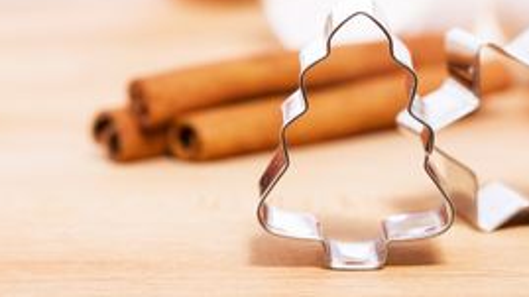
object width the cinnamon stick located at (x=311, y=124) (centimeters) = 1.1
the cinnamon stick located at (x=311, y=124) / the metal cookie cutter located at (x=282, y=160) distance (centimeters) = 8.8
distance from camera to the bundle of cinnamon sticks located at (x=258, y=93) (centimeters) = 47.3
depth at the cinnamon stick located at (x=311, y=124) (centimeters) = 45.8
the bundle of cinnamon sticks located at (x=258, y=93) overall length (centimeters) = 9.8
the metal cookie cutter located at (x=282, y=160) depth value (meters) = 0.370
